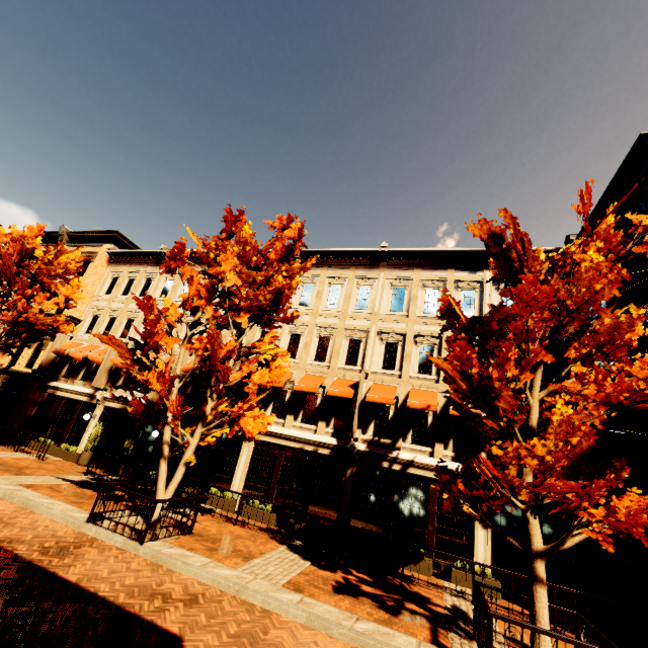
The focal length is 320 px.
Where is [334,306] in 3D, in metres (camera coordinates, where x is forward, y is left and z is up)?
(17.19, -0.56, 0.94)

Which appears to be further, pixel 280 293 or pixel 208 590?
pixel 280 293

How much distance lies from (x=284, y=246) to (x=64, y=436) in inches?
698

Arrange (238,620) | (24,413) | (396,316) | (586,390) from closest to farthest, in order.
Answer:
(238,620), (586,390), (396,316), (24,413)

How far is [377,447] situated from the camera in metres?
13.5

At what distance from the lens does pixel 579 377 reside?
6949 mm

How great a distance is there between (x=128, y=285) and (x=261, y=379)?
1761cm

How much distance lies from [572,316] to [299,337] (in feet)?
39.1

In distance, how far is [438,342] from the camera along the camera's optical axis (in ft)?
48.7

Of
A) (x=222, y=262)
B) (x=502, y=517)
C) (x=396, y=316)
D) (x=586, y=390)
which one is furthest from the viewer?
(x=396, y=316)

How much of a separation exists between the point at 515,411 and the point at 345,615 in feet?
18.6

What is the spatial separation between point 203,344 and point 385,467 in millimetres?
8667

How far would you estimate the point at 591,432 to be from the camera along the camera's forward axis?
632 centimetres

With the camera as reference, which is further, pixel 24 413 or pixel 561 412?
pixel 24 413

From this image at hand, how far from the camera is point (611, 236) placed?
7066 millimetres

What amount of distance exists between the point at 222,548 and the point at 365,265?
13593 mm

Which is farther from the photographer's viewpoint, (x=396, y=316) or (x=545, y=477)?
(x=396, y=316)

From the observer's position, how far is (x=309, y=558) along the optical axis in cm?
1002

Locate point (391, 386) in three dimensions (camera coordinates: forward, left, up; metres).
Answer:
(14.44, -3.00, -2.77)

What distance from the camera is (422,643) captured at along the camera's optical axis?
21.1 feet

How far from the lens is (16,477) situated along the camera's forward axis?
11789 mm

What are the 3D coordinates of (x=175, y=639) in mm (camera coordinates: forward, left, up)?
(5164, 2364, -5027)

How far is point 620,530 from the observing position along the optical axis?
18.3ft
